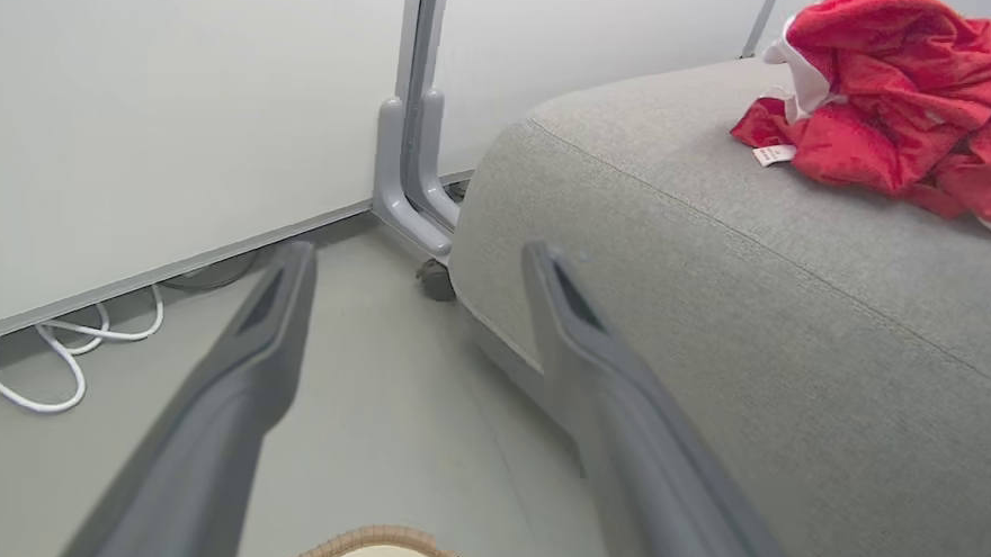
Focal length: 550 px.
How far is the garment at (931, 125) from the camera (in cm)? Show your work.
Physical size ≈ 13.7 cm
Edge pixels: (900, 198), (978, 19)
Apparent size = √((978 − 900)² + (198 − 19)²) = 195 px
Distance from the camera = focal length × physical size ÷ apparent size = 550 × 13.7 ÷ 195 = 38.6 cm
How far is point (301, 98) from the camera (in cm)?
68.2
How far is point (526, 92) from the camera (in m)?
0.980
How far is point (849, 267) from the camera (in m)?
0.359
